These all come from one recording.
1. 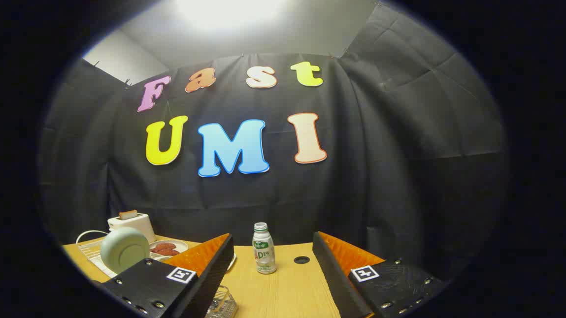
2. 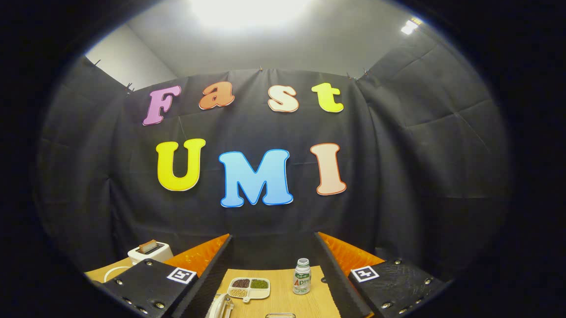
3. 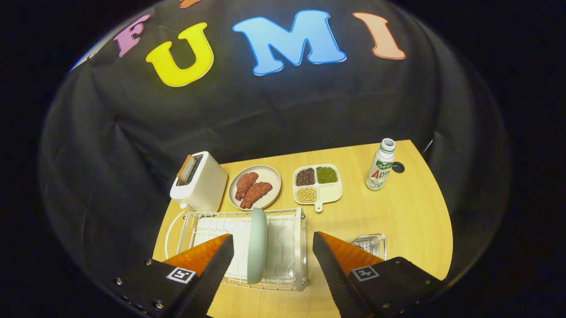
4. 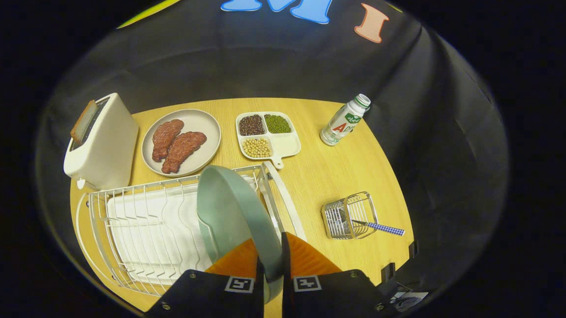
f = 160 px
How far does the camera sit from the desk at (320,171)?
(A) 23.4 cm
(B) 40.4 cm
B
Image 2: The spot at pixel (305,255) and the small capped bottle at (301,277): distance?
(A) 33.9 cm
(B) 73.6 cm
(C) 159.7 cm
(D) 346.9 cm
A
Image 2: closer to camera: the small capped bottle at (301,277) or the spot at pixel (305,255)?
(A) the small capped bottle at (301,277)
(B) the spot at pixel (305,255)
A
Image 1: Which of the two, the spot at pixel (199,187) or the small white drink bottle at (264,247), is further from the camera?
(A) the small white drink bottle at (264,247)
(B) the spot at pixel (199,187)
B
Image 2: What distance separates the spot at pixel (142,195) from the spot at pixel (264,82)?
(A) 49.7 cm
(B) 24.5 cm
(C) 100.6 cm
C
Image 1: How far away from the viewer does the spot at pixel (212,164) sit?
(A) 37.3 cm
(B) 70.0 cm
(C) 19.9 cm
B
